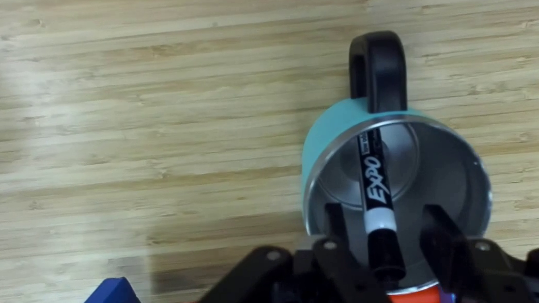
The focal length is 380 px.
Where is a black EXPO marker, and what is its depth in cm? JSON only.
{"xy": [385, 262], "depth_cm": 18.4}
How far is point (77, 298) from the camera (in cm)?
32.1
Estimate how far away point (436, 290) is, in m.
0.243
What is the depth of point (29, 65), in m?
0.259
